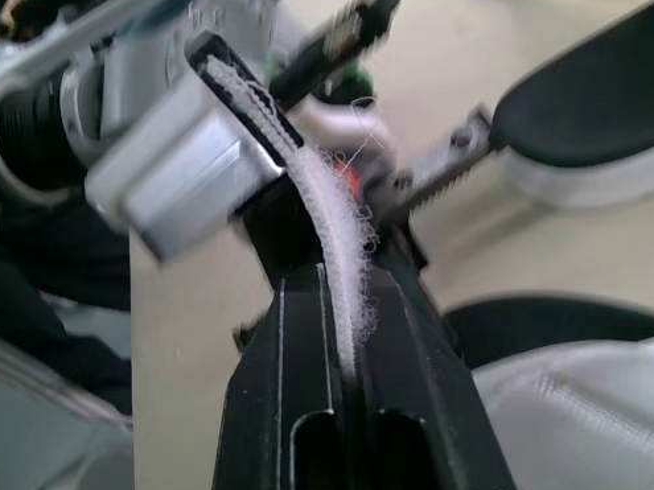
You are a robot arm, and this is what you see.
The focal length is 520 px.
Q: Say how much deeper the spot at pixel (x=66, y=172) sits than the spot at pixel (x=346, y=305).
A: about 17.4cm
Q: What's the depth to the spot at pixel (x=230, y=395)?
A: about 6.6cm
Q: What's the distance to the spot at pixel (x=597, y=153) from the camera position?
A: about 20.6cm
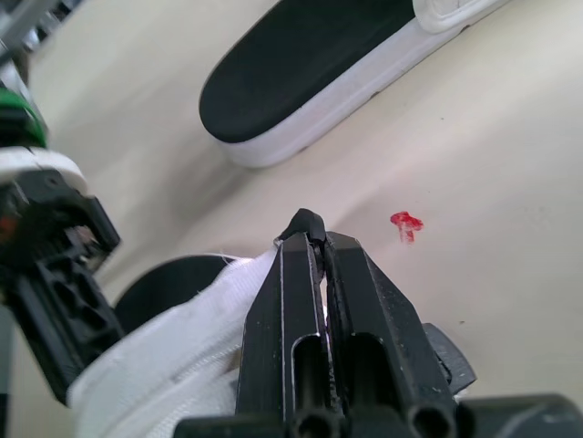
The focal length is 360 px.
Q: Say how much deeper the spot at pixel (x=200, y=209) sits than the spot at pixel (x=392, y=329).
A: about 13.1cm
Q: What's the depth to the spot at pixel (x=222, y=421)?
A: about 5.2cm
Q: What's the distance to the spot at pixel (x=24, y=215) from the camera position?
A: about 12.3cm
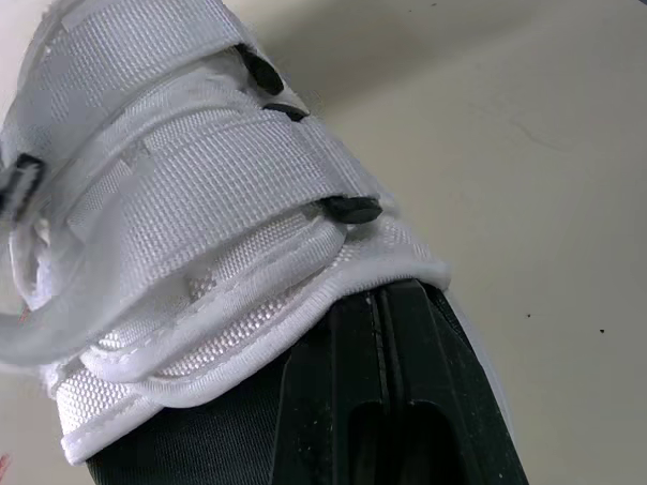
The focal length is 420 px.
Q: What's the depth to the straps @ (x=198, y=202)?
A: about 7.5cm
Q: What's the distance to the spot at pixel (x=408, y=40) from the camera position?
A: about 18.2cm
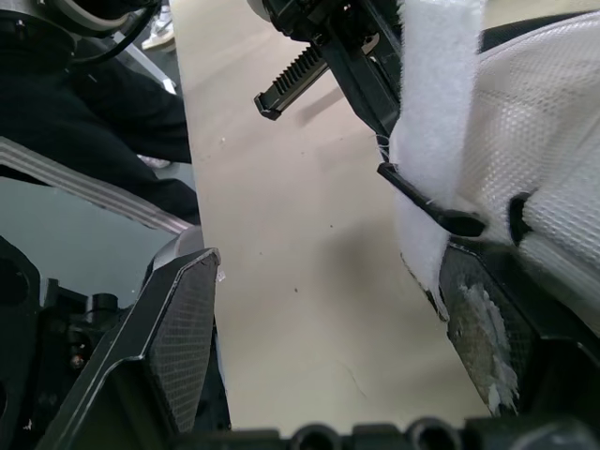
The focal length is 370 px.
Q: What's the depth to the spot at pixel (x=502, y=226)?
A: about 7.8cm
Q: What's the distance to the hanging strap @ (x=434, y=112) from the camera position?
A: about 7.3cm
